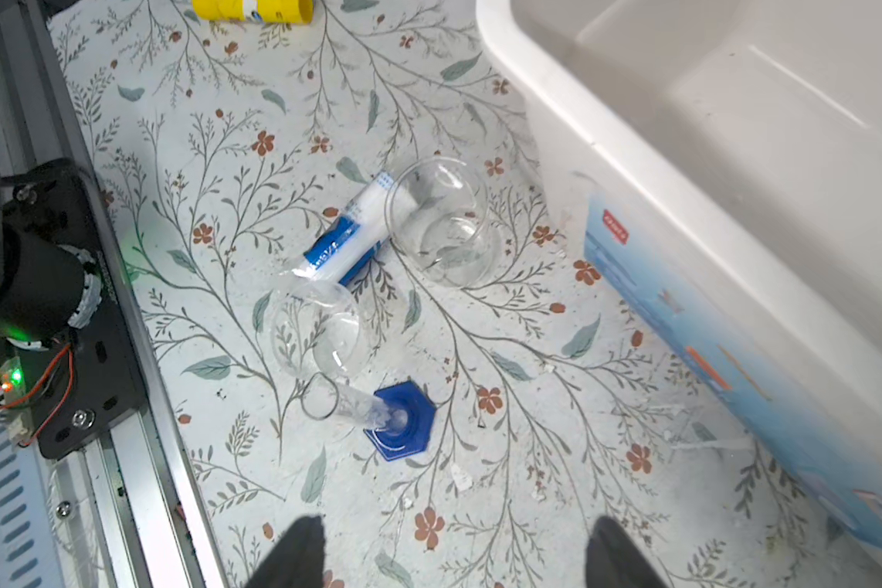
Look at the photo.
Along the tool axis, the white bin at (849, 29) sits beyond the tool tip by 10.2 inches.
The alignment correction needed for the white bin in the tool frame is 9.1 inches right and 2.3 inches up.
